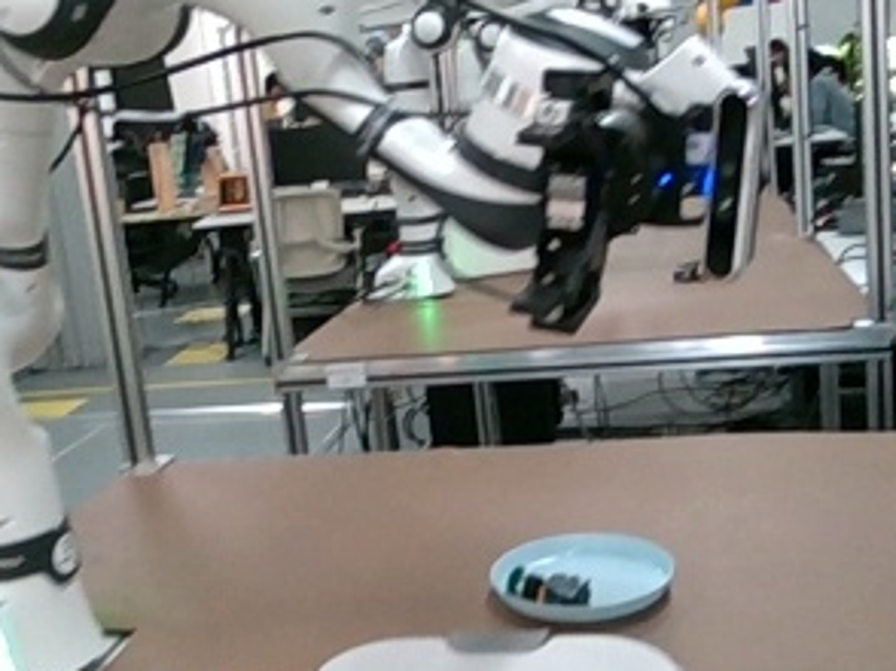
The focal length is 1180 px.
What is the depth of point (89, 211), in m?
1.69
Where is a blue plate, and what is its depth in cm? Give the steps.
Pixel: (632, 571)
Edges: (492, 579), (672, 579)
Apparent size = 672 − 492 = 180 px
Actual size ≈ 17.9 cm
Depth = focal length × actual size / apparent size = 1180 × 17.9 / 180 = 117.3 cm
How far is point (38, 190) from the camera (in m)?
0.99
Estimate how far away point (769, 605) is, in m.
1.12
